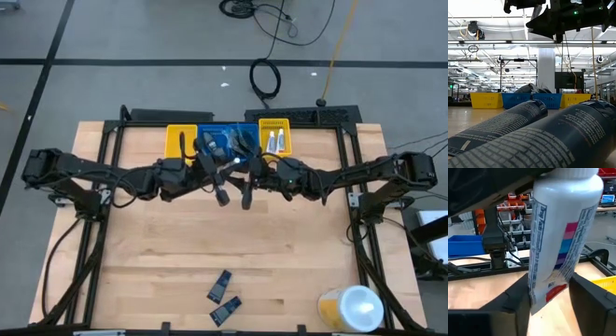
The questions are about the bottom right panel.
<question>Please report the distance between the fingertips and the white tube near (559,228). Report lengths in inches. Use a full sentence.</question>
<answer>From the fingertips, the distance to the white tube near (559,228) comes to 2.3 inches.</answer>
